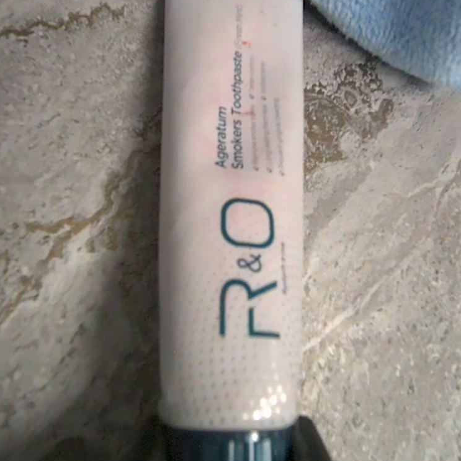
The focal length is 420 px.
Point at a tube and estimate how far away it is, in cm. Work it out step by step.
Position in the image: (232, 144)
Opposite edges: (159, 240), (302, 241)
Size in pixels = sqrt((302 - 159)^2 + (241 - 240)^2) = 143 px
True size: about 3.4 cm
Depth = focal length * true size / size in pixels = 420 * 3.4 / 143 = 10.0 cm
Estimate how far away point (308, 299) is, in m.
0.127
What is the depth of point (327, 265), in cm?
13.2
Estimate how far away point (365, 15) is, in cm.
14.2
